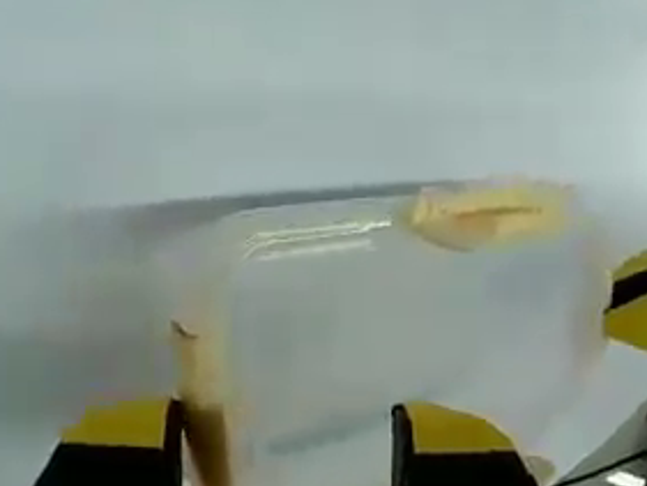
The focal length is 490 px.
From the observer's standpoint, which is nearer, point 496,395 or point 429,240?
point 429,240

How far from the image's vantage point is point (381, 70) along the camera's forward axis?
193 millimetres

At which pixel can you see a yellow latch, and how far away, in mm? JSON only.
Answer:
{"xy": [206, 443], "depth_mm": 115}

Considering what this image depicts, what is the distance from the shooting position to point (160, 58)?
0.495 feet

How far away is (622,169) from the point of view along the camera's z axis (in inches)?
11.72

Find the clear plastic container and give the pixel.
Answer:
[383, 358]

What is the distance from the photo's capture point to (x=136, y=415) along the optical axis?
0.100 meters

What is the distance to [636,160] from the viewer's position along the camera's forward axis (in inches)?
12.13

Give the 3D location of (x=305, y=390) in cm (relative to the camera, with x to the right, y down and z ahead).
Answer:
(-0.7, 6.0, 19.1)

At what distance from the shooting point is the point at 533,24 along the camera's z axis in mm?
238

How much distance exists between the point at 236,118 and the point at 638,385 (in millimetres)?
405

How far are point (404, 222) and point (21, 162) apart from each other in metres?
0.150

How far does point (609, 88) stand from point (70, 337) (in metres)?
0.342

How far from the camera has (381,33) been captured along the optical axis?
0.191 metres

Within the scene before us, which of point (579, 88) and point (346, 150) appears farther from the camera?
point (579, 88)

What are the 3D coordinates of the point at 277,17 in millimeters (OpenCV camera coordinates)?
(-17, -84, 169)

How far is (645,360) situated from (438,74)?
33.2 cm

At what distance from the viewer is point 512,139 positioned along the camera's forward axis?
0.769ft

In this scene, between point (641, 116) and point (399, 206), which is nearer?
point (399, 206)
